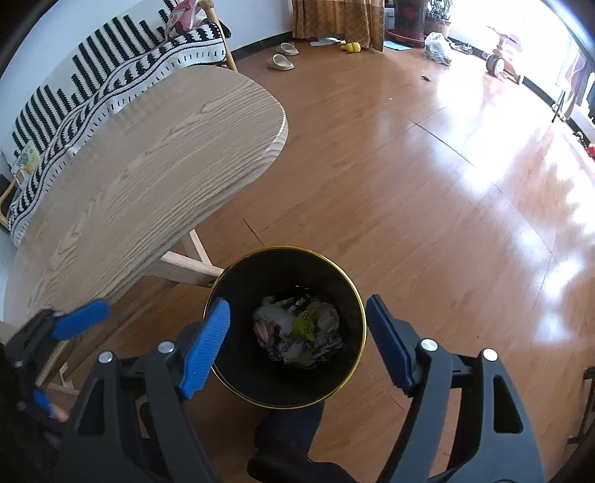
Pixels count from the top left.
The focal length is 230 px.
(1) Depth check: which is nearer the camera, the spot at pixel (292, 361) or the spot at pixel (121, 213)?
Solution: The spot at pixel (121, 213).
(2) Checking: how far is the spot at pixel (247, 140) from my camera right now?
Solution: 194 mm.
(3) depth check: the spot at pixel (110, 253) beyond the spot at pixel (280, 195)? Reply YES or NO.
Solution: NO.
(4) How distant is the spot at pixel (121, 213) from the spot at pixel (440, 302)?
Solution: 670 mm.
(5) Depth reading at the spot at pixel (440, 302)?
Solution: 503 mm.
